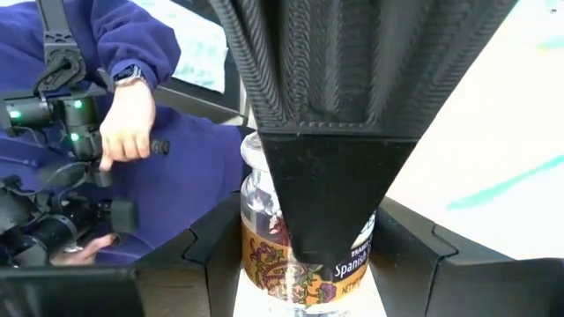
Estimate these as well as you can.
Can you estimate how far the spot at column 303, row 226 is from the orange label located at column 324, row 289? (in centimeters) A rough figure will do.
~2 centimeters
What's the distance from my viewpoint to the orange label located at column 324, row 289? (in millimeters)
~78 millimeters
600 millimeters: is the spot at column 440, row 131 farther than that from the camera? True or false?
false
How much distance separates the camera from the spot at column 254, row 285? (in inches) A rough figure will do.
~3 inches
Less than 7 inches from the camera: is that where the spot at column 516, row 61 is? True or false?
false
